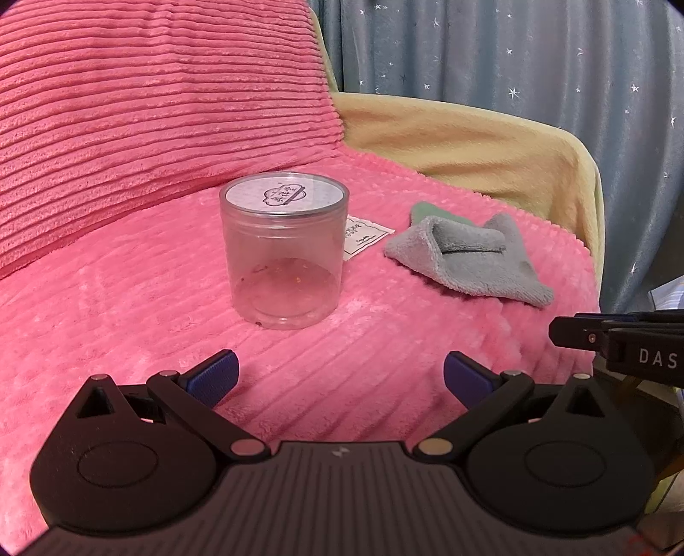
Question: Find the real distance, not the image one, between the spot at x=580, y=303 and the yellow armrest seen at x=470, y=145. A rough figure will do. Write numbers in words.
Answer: Fifteen inches.

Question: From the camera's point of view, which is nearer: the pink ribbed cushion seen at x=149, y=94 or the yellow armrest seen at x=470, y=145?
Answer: The pink ribbed cushion.

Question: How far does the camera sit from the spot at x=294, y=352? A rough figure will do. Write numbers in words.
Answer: Eight inches.

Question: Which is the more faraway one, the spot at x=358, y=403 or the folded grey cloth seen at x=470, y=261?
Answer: The folded grey cloth seen at x=470, y=261.

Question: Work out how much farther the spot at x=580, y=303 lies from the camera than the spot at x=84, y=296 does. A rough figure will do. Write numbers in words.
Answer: Two inches.

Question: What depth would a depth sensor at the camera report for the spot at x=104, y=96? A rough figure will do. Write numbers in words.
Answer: Eleven inches.

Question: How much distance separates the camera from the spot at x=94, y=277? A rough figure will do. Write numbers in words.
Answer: Ten inches.

